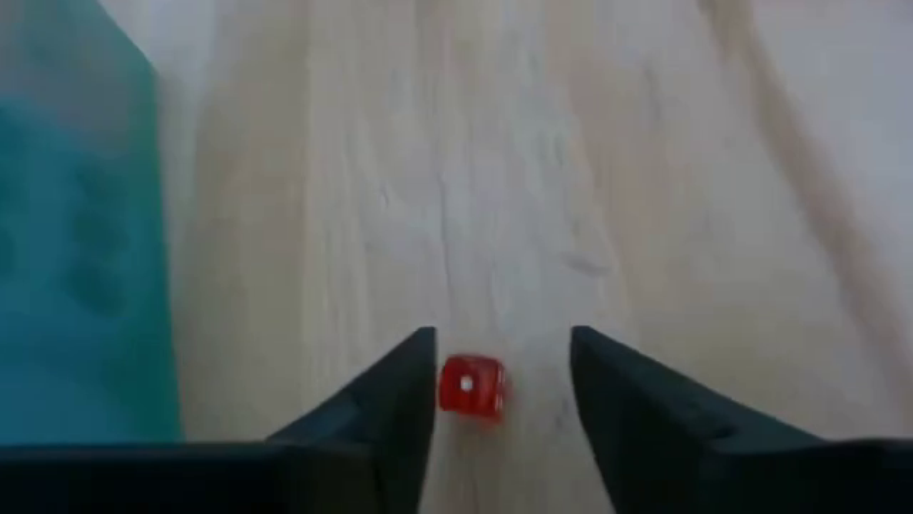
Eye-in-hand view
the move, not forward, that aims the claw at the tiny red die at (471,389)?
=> 0.7 centimeters to the left, 1.1 centimeters down
